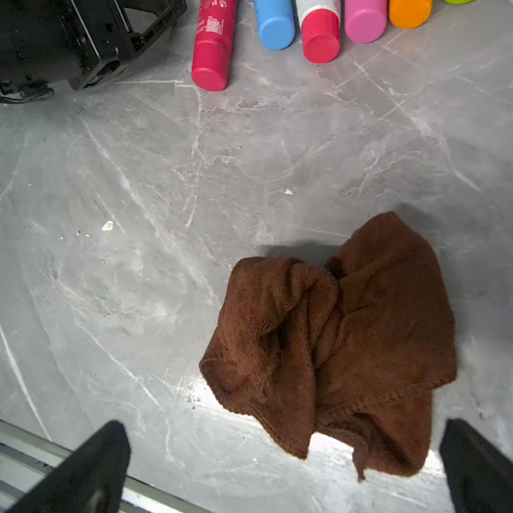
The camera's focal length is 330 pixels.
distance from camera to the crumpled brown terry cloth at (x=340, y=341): 21 centimeters
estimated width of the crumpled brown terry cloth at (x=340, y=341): 15 centimeters
